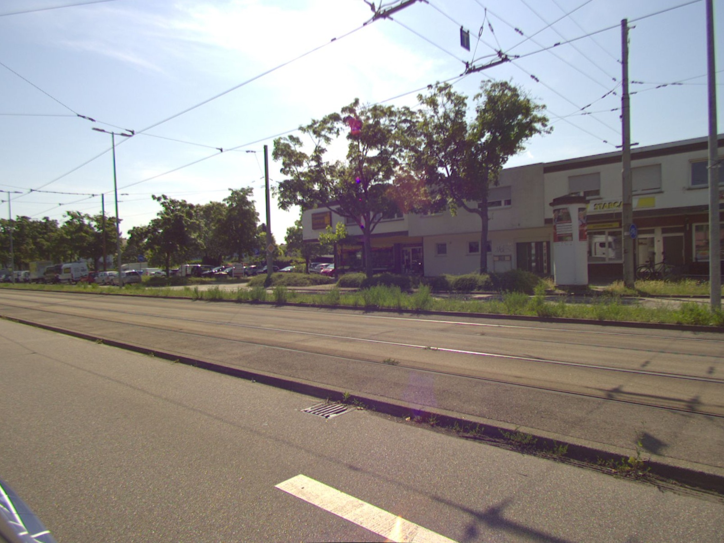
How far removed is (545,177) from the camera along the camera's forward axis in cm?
2724

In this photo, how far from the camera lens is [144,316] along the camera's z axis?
50.8 feet

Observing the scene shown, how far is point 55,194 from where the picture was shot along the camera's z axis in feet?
76.6

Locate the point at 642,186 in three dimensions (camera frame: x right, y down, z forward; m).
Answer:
(14.95, -4.42, 24.04)

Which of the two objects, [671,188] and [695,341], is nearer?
[695,341]

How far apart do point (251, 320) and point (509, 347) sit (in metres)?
7.77

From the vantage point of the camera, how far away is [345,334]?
9.75m

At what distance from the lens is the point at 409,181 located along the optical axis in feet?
95.4

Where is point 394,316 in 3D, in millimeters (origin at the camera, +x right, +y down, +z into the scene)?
(903, 1214, 12394)

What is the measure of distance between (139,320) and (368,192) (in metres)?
18.0

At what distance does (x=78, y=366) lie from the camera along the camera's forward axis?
7664mm

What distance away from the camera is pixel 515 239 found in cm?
3075

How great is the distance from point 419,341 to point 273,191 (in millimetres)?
22081

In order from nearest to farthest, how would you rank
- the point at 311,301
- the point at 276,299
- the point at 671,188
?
the point at 311,301, the point at 276,299, the point at 671,188

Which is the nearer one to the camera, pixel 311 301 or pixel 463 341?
pixel 463 341

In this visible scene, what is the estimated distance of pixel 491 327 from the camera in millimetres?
9898

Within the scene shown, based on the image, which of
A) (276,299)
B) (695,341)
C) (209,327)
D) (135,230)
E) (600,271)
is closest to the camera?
(695,341)

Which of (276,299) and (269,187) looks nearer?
(276,299)

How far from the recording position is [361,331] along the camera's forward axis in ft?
32.5

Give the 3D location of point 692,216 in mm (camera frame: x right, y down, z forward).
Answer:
(17717, -2840, 24196)

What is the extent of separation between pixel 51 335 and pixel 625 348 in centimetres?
1312

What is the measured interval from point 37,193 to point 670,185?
32.2 meters

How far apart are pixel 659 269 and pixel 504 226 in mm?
8833
